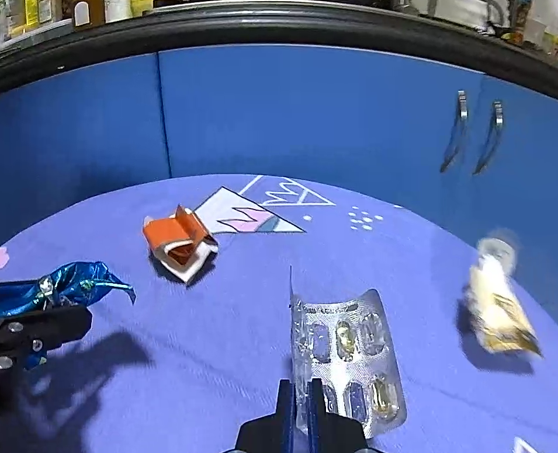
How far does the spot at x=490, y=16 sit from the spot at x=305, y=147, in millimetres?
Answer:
roughly 733 millimetres
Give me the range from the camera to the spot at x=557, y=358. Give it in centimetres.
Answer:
roughly 19.7 centimetres
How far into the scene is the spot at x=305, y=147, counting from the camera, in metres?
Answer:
roughly 0.413 metres
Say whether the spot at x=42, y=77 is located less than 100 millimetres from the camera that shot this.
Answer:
nope
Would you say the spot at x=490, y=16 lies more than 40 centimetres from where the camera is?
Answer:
yep
